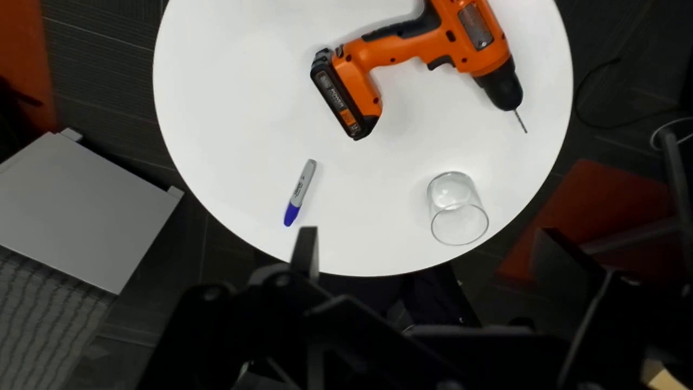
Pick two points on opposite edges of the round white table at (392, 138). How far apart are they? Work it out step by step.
Actual size ≈ 60.9 cm
Opposite edges: (163, 138), (563, 138)
Apparent size = 563 - 163 = 400 px
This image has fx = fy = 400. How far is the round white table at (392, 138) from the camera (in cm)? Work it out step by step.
Distance from the camera = focal length · actual size / apparent size = 400 · 60.9 / 400 = 60.9 cm
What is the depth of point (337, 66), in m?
0.490
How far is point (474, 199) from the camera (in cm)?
58.3
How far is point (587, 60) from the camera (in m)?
1.297
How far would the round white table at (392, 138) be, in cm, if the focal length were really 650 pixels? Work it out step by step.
Distance from the camera = focal length · actual size / apparent size = 650 · 60.9 / 400 = 99.0 cm
